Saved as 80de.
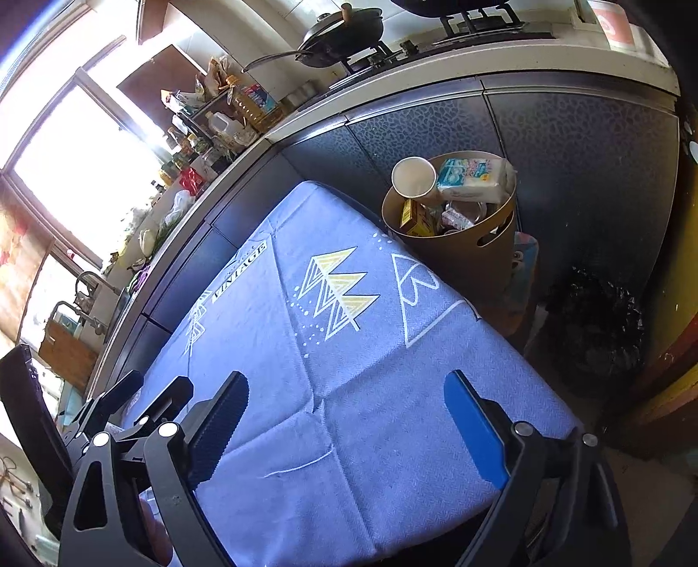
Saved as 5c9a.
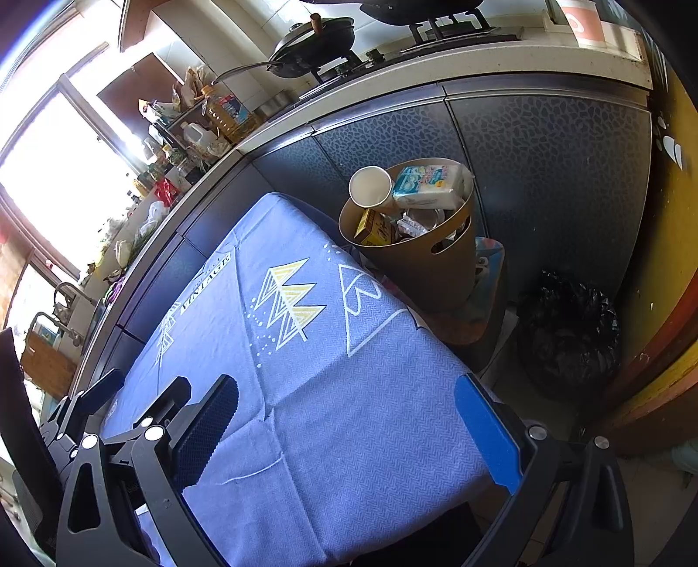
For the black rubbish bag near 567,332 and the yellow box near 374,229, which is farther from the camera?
black rubbish bag

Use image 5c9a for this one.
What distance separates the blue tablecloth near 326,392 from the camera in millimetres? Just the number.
211

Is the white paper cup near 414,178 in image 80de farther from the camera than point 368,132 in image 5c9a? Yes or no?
no

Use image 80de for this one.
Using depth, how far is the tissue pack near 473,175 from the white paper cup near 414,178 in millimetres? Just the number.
94

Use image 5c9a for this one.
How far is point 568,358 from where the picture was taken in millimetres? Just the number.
426

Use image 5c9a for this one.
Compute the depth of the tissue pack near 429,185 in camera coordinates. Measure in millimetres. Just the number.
304

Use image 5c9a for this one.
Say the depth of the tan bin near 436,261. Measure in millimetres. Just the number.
326

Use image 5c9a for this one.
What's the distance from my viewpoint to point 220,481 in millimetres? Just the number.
216

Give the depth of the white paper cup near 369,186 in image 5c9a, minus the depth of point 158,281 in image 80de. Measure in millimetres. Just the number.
-333

